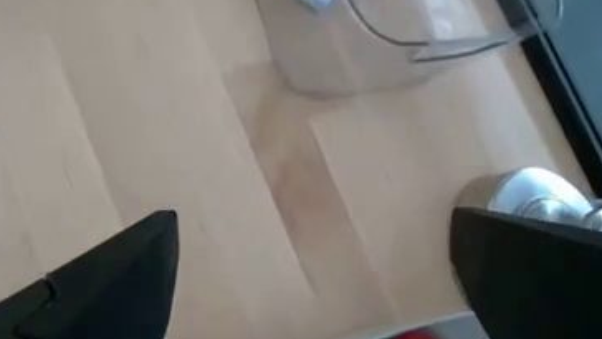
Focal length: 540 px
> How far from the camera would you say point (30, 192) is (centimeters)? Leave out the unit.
28
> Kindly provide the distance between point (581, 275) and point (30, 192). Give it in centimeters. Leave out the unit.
28
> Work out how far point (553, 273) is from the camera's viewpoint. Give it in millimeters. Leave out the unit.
78
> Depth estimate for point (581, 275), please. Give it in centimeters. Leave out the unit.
7
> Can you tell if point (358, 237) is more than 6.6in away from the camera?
Yes.
